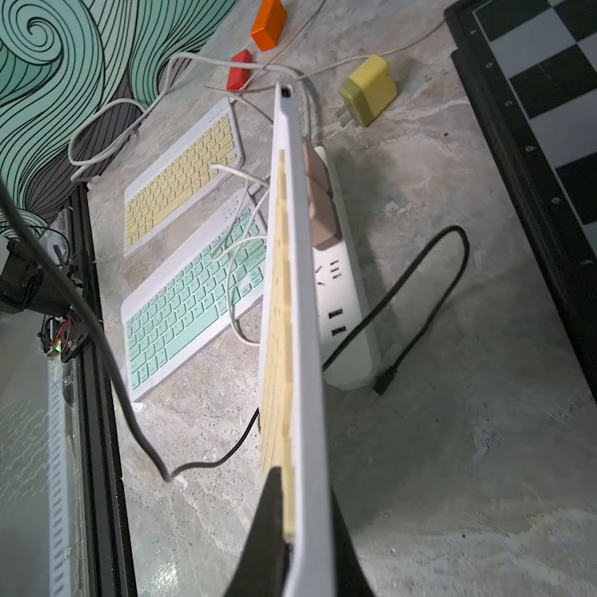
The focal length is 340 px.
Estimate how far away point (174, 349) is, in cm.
39.1
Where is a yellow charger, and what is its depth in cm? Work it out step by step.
Pixel: (367, 92)
Edges: (339, 119), (390, 69)
Size in pixels = sqrt((390 - 339)**2 + (119 - 69)**2) = 71 px
Real size ~ 6.8 cm
Distance = focal length * real size / size in pixels = 340 * 6.8 / 71 = 32.6 cm
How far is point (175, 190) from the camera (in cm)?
49.8
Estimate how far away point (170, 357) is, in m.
0.390
